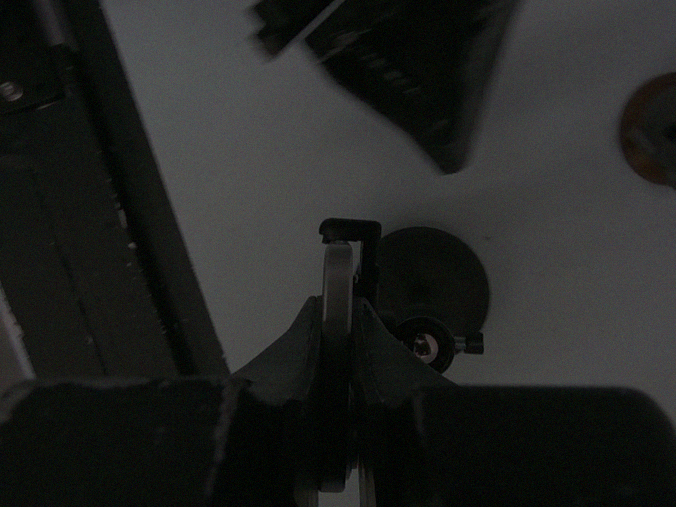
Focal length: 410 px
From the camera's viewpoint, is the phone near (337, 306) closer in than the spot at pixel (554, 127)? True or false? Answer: true
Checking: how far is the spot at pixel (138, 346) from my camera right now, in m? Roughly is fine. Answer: 0.35 meters
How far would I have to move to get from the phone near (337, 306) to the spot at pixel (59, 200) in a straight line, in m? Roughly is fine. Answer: 0.34 meters
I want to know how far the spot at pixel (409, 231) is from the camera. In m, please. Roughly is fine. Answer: 0.34 meters
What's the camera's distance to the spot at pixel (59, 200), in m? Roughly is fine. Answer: 0.34 meters
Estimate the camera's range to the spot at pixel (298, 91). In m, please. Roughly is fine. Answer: 0.34 meters
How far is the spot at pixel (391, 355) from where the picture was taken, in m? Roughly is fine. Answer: 0.09 meters
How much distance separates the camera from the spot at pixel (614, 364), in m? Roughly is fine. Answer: 0.36 meters
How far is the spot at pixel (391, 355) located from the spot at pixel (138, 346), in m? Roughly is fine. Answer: 0.33 meters
